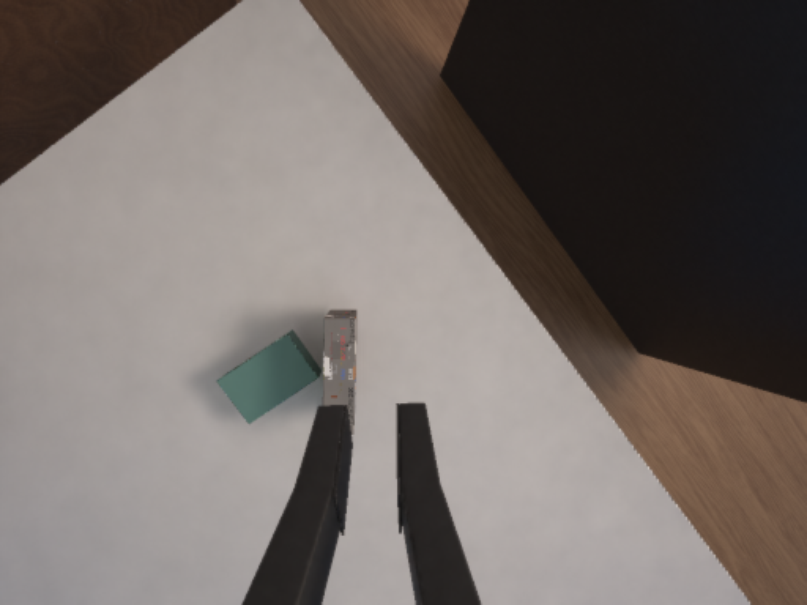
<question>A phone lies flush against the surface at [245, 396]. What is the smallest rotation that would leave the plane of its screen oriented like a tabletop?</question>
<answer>0°</answer>
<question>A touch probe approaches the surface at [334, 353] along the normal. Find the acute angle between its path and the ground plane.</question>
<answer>90°</answer>
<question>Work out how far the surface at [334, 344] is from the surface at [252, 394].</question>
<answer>10 centimeters</answer>
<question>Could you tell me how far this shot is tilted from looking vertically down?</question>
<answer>8°</answer>
